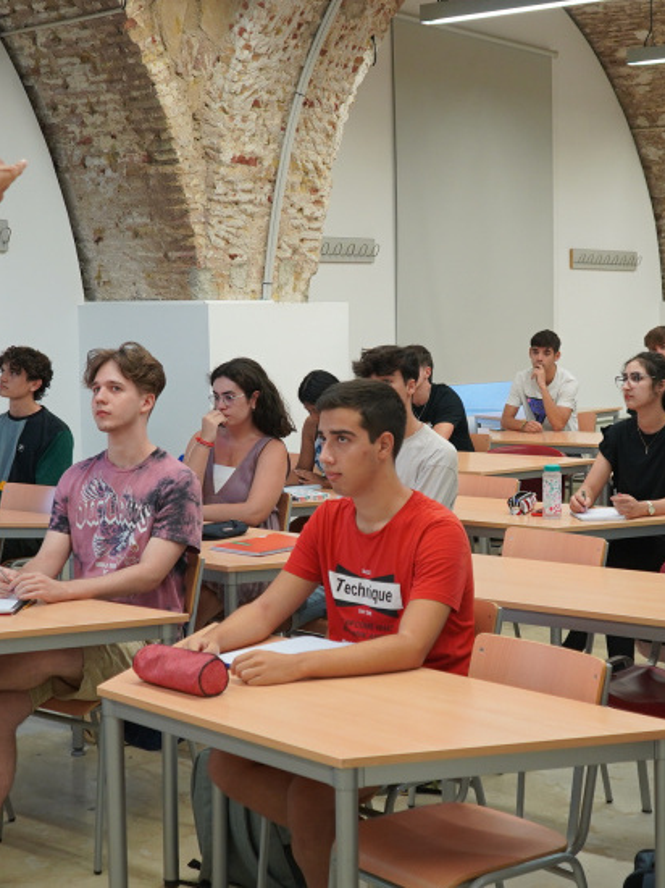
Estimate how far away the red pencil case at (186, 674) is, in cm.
294.5
